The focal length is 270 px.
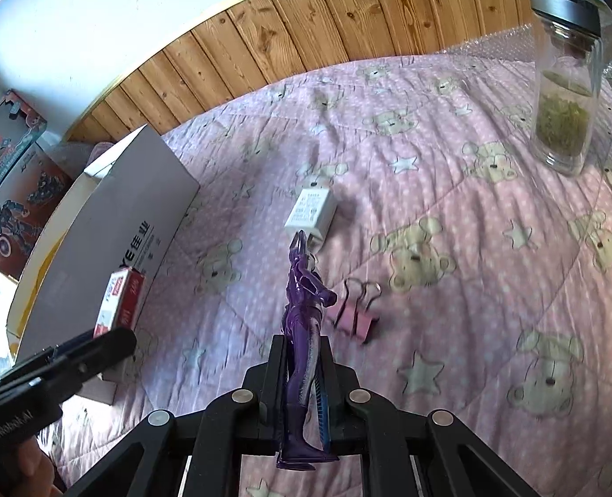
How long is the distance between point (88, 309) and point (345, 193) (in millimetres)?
267

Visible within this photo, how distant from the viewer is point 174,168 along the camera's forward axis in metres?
0.308

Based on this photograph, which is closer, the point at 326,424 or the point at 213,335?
the point at 326,424

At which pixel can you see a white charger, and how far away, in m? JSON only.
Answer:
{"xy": [311, 209], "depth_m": 0.217}

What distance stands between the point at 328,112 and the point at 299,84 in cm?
15.8

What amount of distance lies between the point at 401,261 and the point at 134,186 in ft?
0.904

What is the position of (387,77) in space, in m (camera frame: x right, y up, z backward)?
(0.130, 0.275, -0.359)

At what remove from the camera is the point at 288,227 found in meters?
0.217

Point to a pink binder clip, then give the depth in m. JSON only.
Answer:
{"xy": [355, 316], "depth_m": 0.171}

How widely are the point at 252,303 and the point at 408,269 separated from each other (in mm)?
120

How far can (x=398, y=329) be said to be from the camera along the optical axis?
0.157 metres

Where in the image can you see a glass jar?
(564, 93)

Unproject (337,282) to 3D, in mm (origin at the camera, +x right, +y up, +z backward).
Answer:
(23, -24, -192)

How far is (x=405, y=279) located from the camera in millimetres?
174

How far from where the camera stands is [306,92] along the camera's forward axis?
0.408 meters

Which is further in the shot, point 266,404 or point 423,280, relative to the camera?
point 423,280

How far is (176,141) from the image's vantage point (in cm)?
53.3

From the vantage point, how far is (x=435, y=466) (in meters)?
0.049

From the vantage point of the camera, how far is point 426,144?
0.798 ft

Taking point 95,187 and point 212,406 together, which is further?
point 95,187
